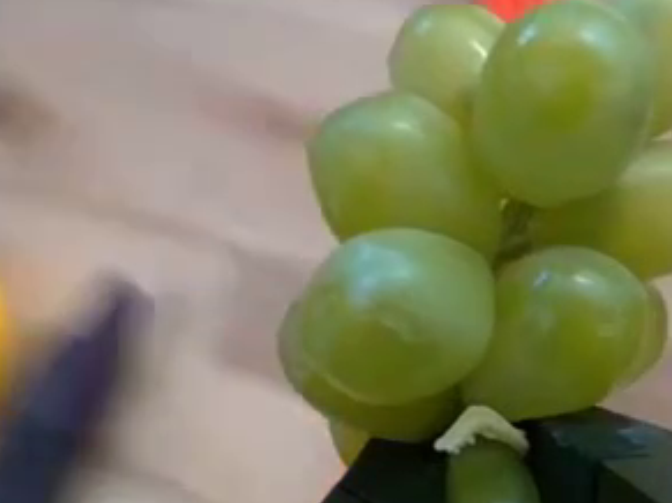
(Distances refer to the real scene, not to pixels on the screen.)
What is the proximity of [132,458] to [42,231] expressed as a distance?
0.084m

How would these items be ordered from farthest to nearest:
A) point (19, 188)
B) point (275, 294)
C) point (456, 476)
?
point (19, 188), point (275, 294), point (456, 476)

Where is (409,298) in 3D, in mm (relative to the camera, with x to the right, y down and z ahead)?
(8, 5, 81)

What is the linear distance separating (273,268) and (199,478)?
2.87 inches

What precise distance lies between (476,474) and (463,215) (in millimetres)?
32

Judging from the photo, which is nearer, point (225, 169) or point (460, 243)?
point (460, 243)

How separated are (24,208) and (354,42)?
0.128 meters

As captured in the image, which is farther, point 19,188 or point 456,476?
point 19,188

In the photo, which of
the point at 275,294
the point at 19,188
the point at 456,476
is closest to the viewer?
the point at 456,476

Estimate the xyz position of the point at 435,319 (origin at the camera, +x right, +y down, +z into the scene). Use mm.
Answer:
(11, 8, 82)

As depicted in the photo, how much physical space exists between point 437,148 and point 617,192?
2.4 cm

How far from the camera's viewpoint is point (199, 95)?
261mm

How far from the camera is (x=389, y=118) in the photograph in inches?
3.72

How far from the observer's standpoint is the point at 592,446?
0.073 m

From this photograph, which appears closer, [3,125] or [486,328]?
[486,328]

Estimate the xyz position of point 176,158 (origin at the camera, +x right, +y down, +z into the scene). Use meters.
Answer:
(-0.053, -0.031, 0.260)

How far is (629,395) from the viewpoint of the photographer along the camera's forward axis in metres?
0.218

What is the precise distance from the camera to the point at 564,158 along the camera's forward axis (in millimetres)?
86

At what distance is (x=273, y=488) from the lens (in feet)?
0.784

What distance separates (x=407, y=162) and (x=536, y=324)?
25mm

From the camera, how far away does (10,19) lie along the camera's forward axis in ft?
0.917

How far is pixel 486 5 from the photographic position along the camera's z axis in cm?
22.6

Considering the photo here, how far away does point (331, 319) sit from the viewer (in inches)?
3.27
